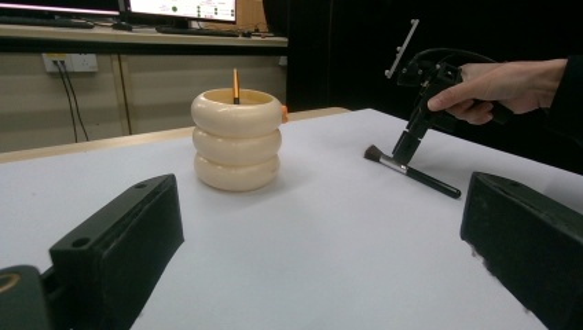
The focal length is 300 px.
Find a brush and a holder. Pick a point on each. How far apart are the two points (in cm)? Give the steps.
Brush: at (414, 173), depth ≈ 40.8 cm
Holder: at (237, 142), depth ≈ 31.1 cm
Offset across the image ≈ 22.8 cm
Depth offset = 40.8 - 31.1 = 9.7 cm
Total distance = sqrt(offset across the image^2 + depth offset^2) = sqrt(22.8^2 + 9.7^2) = 24.8 cm
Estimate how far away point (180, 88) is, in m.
1.537
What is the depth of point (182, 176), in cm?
36.2
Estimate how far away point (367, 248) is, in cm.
27.4
